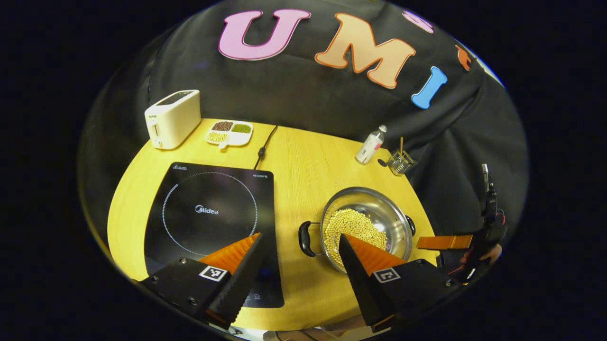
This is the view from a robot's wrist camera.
the small bottle seen at (371,144) range from camera	482 mm
farther from camera (the black induction cooktop seen at (208,213) vs the steel pot seen at (379,205))	The steel pot
further back: point (339,89) or point (406,129)	Point (406,129)
point (337,81) distance to camera	425 mm
d(the black induction cooktop seen at (208,213), the steel pot seen at (379,205))	400 mm
point (181,228) depth value	186 mm
